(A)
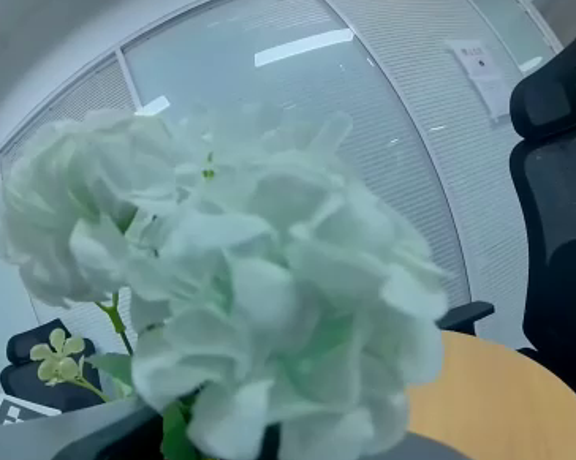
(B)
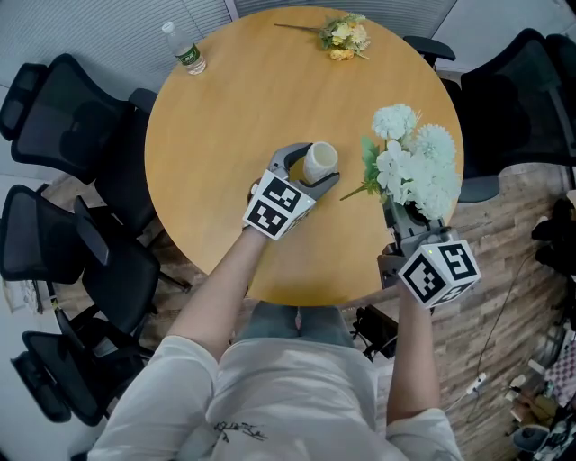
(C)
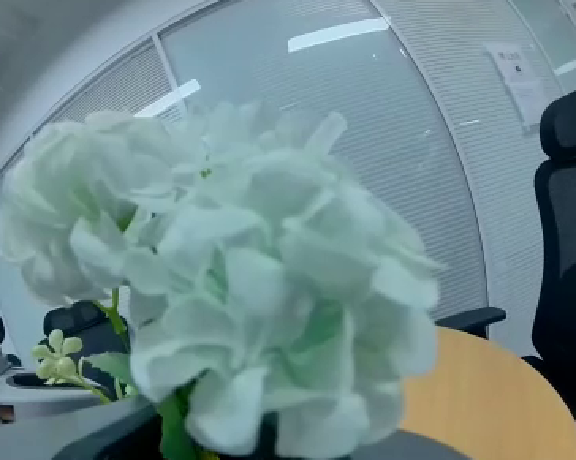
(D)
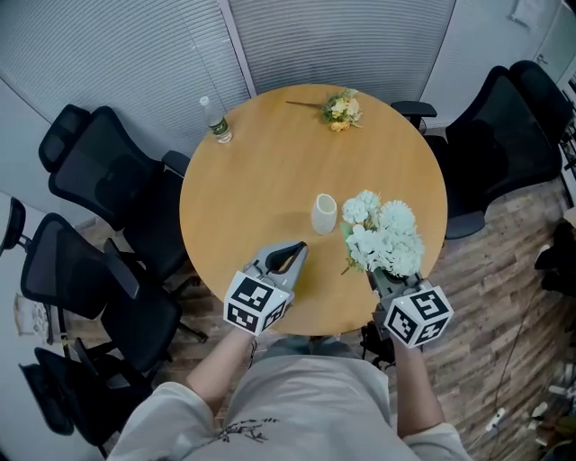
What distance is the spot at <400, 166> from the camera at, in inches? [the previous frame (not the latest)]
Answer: I'd say 39.8 inches.
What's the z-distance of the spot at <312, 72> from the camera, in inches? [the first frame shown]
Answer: I'd estimate 39.7 inches.
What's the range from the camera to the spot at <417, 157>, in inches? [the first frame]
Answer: Somewhere near 40.0 inches.
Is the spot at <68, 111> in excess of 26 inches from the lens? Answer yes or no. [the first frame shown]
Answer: yes
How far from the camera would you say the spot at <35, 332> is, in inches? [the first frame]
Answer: The spot at <35, 332> sits about 25.0 inches away.
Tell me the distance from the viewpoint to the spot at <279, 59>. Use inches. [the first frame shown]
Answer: Close to 39.5 inches.
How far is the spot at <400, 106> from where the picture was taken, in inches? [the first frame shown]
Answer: 40.6 inches from the camera.
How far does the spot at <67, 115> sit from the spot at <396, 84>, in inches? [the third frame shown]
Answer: Estimated: 69.1 inches.
